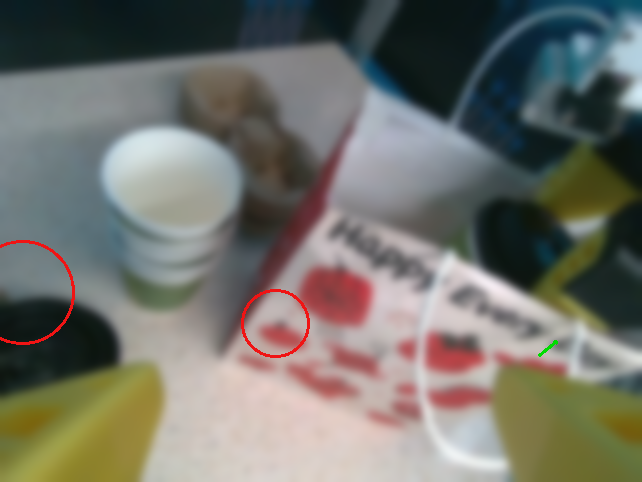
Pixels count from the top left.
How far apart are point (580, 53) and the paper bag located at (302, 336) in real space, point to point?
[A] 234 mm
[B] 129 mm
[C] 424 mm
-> A
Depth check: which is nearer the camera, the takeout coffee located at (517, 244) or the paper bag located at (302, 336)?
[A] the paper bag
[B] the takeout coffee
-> B
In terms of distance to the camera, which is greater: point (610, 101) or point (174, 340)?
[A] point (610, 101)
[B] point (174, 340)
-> B
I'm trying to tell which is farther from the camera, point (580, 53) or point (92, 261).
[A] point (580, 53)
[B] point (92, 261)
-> B
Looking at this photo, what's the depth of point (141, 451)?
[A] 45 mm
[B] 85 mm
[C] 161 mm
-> B
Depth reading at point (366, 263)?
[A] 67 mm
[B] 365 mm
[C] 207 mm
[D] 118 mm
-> C
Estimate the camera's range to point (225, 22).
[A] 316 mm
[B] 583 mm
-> B
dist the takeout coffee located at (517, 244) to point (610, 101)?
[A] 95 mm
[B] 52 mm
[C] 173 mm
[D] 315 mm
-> A
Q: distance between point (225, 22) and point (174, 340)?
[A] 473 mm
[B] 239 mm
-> A
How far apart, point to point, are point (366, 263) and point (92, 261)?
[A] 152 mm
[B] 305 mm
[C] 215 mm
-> B
